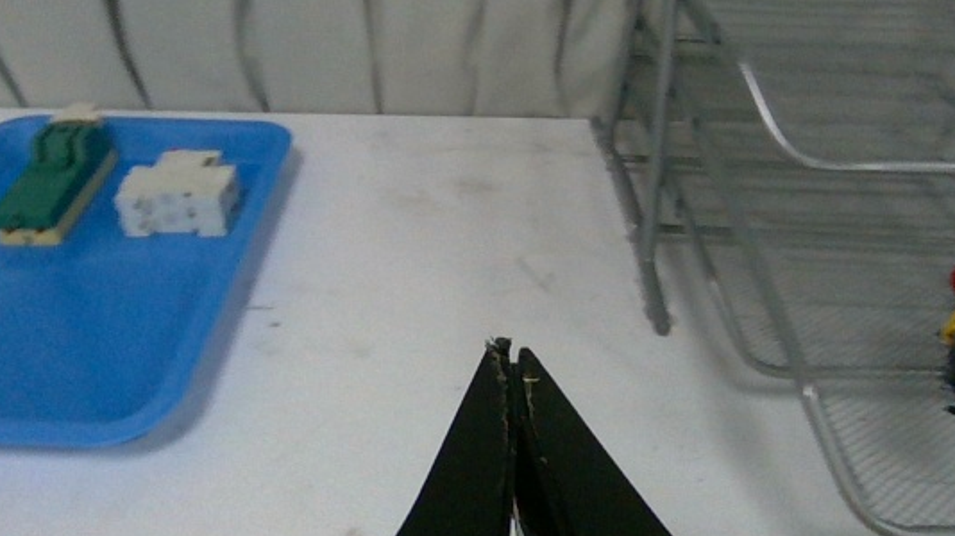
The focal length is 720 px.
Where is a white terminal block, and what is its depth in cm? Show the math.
Position in the image: (186, 193)
Endpoints: (116, 194), (238, 192)
Size in pixels = sqrt((238 - 116)**2 + (194 - 192)**2) = 122 px
Physical size ~ 8.2 cm
Depth = focal length * physical size / size in pixels = 720 * 8.2 / 122 = 48.4 cm
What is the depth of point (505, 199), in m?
0.574
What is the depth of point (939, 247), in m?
0.510
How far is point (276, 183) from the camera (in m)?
0.543
